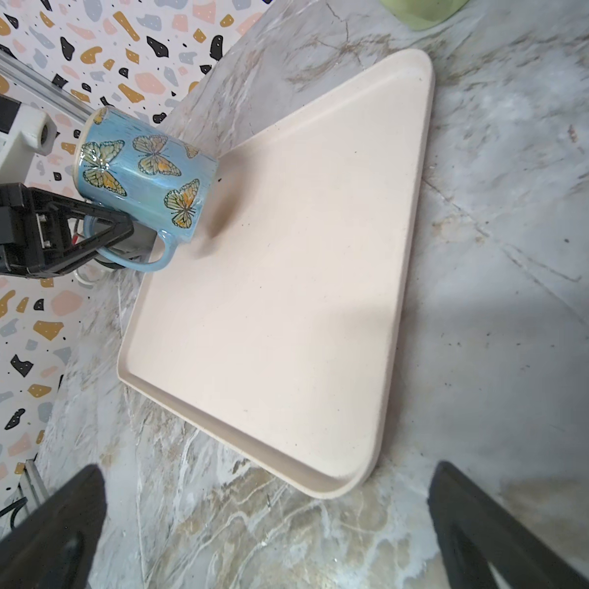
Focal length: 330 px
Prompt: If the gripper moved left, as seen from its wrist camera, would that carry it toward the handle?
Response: yes

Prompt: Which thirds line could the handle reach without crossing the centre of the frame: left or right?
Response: left

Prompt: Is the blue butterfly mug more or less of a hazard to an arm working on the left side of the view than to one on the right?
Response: more

